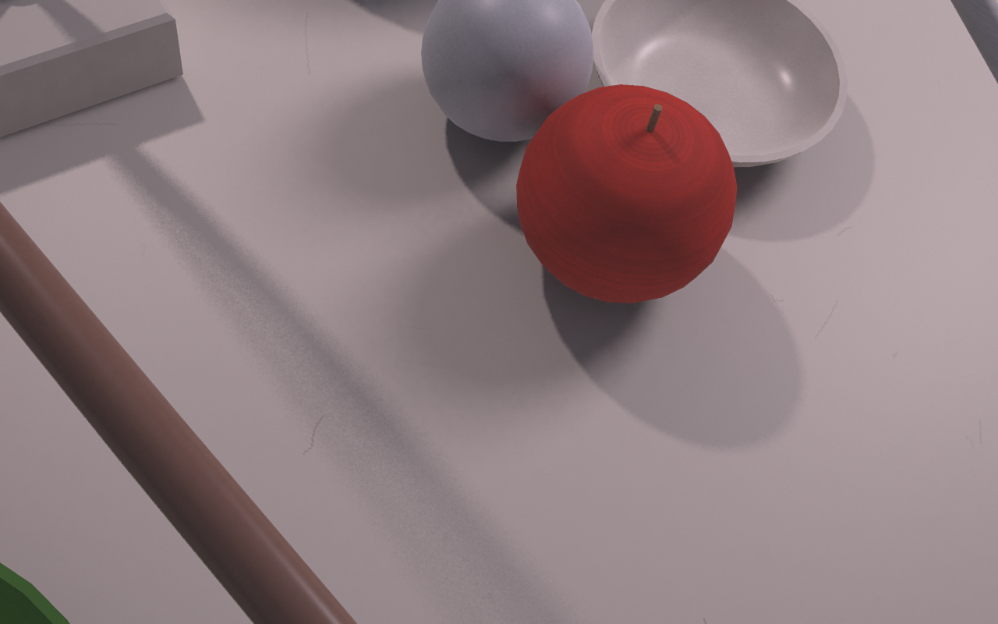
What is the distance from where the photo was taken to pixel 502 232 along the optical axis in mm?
405

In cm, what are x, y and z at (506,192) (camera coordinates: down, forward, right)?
(-4.3, 41.5, 0.3)

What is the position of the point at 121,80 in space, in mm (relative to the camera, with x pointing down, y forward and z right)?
(-81, 406, -132)

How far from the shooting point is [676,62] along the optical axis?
454mm

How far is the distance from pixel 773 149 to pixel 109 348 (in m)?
0.339

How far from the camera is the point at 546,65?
0.382 m

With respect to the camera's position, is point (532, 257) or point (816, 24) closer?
point (532, 257)

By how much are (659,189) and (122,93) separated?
19.7cm

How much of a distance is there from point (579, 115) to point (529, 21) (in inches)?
1.68

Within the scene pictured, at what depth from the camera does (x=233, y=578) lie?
0.391 feet

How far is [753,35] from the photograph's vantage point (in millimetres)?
460

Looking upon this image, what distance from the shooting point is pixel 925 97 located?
468 millimetres

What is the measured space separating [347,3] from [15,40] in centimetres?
12.7

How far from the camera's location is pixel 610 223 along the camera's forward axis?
0.347m

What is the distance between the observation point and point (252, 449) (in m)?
0.351

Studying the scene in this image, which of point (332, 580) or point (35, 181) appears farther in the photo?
point (35, 181)

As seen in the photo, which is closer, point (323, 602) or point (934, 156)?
point (323, 602)
